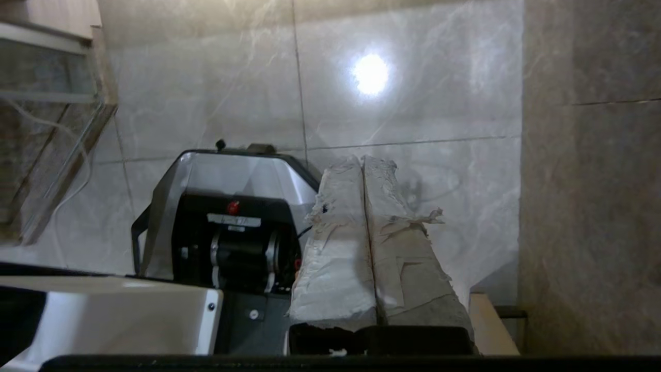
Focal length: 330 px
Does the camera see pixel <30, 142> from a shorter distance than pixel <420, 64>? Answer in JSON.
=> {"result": false}
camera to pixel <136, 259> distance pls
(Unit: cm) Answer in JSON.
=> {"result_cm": 87.7}
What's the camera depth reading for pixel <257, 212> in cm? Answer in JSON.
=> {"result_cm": 76.1}
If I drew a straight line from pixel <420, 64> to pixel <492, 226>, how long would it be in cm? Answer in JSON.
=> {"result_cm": 48.2}
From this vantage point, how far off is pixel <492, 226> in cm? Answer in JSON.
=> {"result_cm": 92.4}
